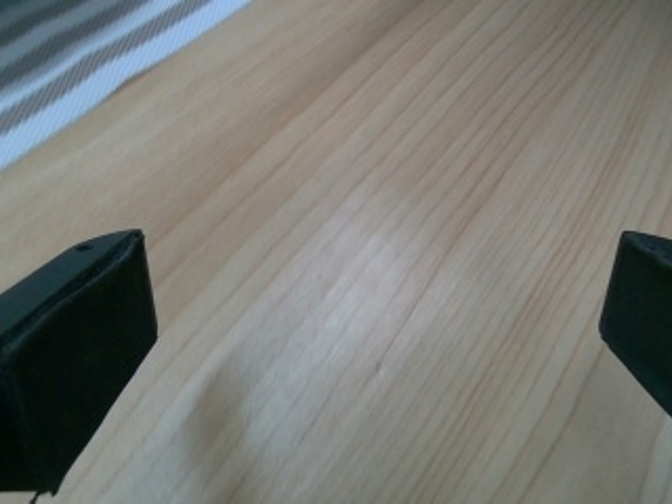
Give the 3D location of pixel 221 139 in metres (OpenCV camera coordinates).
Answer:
(-0.041, -0.040, 0.164)

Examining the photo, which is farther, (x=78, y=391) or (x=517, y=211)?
(x=517, y=211)

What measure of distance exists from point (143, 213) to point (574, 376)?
0.138 metres

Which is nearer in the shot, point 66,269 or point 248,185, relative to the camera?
point 66,269

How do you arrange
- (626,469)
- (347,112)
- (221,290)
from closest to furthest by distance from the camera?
1. (626,469)
2. (221,290)
3. (347,112)

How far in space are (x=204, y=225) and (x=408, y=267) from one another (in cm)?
6.6

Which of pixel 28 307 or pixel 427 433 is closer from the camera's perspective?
pixel 28 307

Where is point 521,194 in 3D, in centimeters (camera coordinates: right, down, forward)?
(6.2, -1.9, 15.0)

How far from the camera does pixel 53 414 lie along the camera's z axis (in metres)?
0.062

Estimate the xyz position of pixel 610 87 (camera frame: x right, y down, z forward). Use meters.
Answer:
(0.108, -0.065, 0.175)

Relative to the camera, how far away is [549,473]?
109 mm

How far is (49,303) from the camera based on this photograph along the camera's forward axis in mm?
63

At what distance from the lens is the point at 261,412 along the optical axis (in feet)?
0.390

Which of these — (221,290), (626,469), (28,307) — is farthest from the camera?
(221,290)

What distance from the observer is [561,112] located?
168 millimetres

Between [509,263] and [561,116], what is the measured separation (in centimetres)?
6.9

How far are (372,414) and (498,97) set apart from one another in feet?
0.416

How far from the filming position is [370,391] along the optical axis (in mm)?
120

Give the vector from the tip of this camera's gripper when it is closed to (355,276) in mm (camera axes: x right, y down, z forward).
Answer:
(-2, 12, 29)

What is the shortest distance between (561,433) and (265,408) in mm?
76

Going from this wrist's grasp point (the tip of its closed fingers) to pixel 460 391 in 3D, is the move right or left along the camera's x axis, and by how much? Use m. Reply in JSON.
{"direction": "right", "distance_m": 0.025}

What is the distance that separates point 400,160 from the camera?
158 mm

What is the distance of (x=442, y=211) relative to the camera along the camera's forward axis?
14.7 cm

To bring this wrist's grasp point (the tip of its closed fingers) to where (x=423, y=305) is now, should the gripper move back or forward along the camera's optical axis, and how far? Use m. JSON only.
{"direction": "forward", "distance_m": 0.024}

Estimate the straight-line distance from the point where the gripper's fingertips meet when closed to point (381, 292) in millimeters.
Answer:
32

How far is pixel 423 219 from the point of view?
146 millimetres

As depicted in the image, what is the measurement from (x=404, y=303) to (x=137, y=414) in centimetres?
7.7
